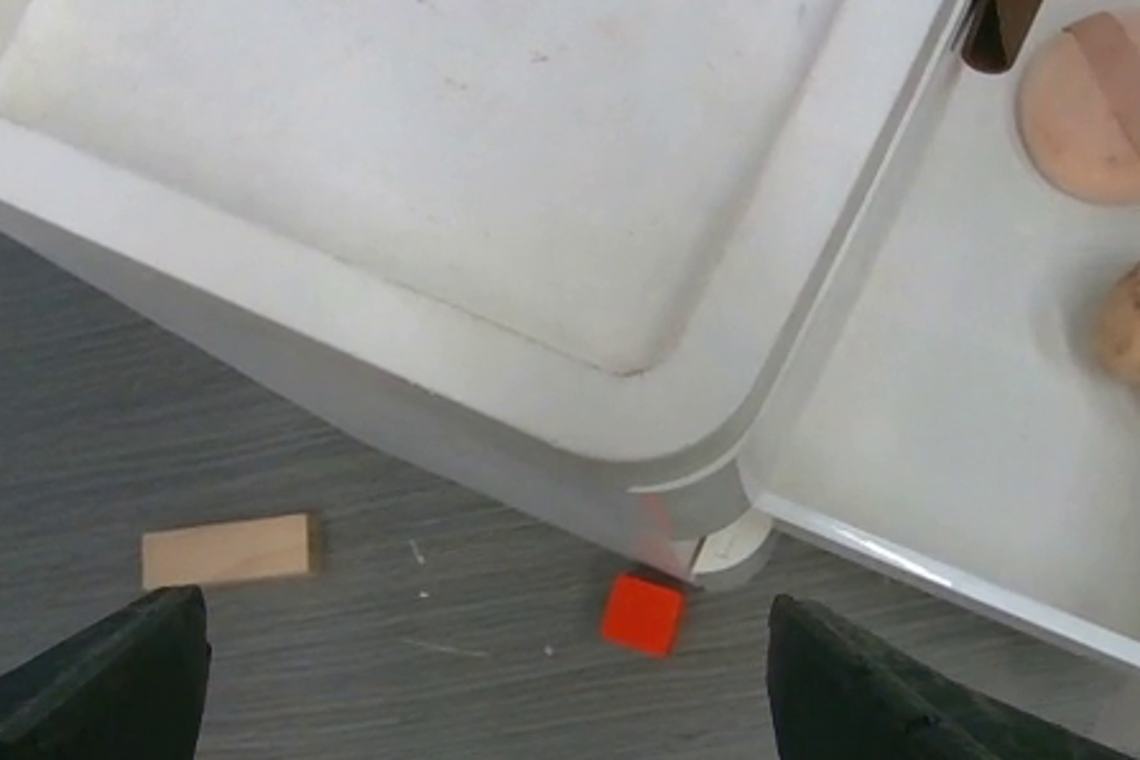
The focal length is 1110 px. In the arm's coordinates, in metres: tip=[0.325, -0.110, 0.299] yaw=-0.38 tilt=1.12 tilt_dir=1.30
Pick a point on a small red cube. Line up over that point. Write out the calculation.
Small red cube: at (641, 621)
Spot straight below the gripper: (656, 695)
Error right in the image ≈ -0.002 m
Error up in the image ≈ 0.026 m
Image right, in the arm's axes = (cos(yaw), sin(yaw)) = (cos(-0.38), sin(-0.38)) = (0.929, -0.371)
Image up, in the arm's axes = (-sin(yaw), cos(yaw)) = (0.371, 0.929)
Move = error right × image right + error up × image up = -0.002 × (0.929, -0.371) + 0.026 × (0.371, 0.929) = (0.008, 0.025) m
Target = tip + move = (0.325, -0.110) + (0.008, 0.025) = (0.333, -0.085) m
Distance to move = √(0.008² + 0.025²) = 0.026 m
Lined up before moving (within 0.02 m)? 0.026 ≥ 0.02, so no
